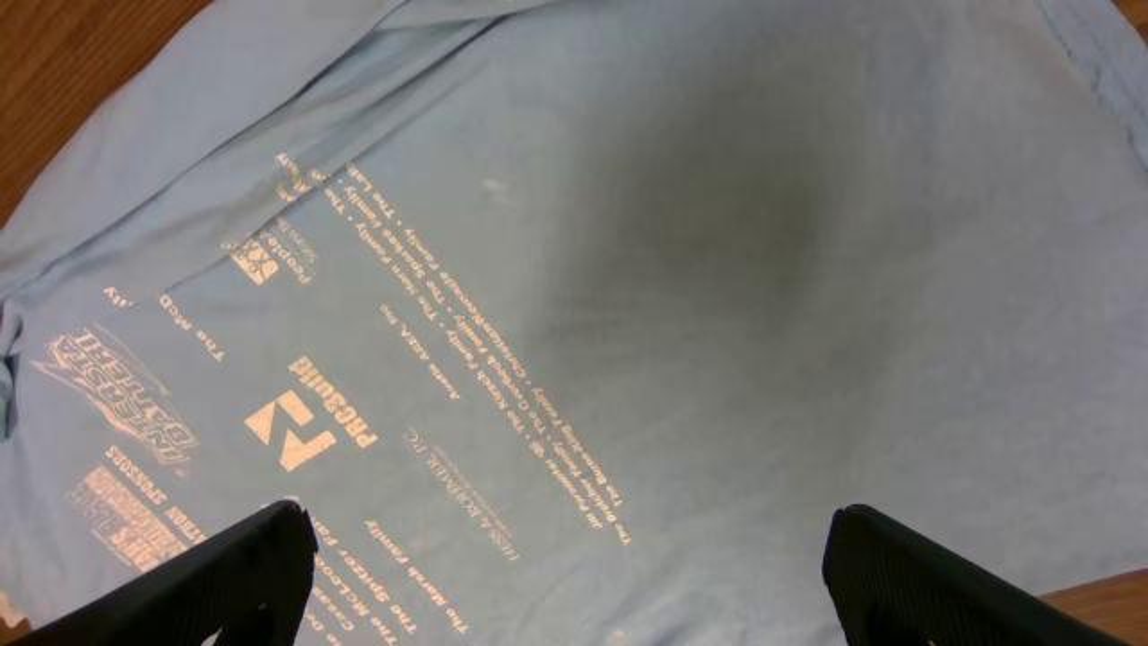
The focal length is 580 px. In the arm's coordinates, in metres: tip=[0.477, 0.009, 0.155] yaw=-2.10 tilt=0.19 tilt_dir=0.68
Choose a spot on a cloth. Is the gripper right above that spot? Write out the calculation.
Cloth: at (580, 284)
Spot straight below the gripper: (639, 270)
Gap right in the picture: about -0.025 m
Gap up in the picture: about -0.008 m
Picture right, in the arm's axes = (cos(yaw), sin(yaw)) = (cos(-2.10), sin(-2.10)) = (-0.505, -0.863)
Picture up, in the arm's axes = (-sin(yaw), cos(yaw)) = (0.863, -0.505)
Move = gap right * picture right + gap up * picture up = -0.025 * (-0.505, -0.863) + (-0.008) * (0.863, -0.505) = (0.006, 0.026) m
New position = tip + move = (0.477, 0.009) + (0.006, 0.026) = (0.483, 0.035) m
Length of the move = sqrt(0.006^2 + 0.026^2) = 0.027 m
Lined up (within 0.02 m)? 0.027 >= 0.02, so no
